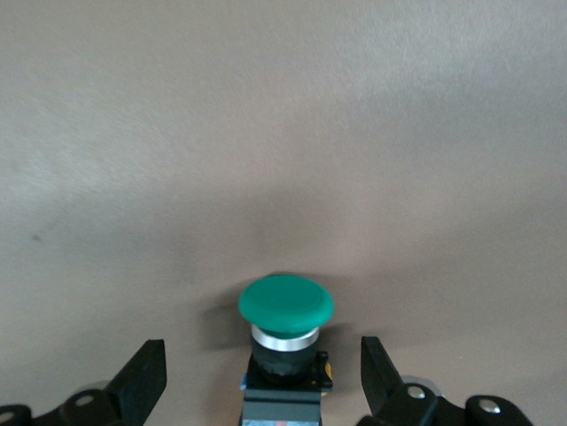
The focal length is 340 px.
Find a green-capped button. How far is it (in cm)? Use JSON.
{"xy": [284, 305], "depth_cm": 13.6}
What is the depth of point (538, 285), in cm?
15.7
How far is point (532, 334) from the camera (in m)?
0.16
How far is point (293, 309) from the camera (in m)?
0.14
